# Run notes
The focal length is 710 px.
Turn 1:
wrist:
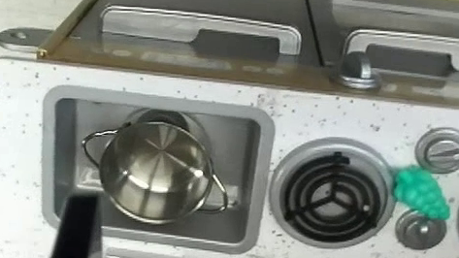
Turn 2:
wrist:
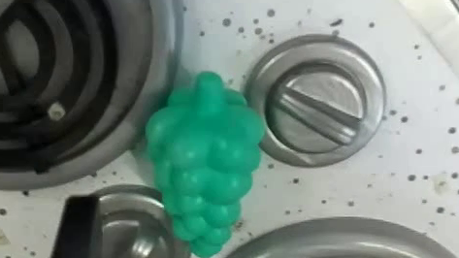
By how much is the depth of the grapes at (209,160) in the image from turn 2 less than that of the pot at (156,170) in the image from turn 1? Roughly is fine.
59 centimeters
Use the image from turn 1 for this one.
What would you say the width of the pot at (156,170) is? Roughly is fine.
About 13 centimeters
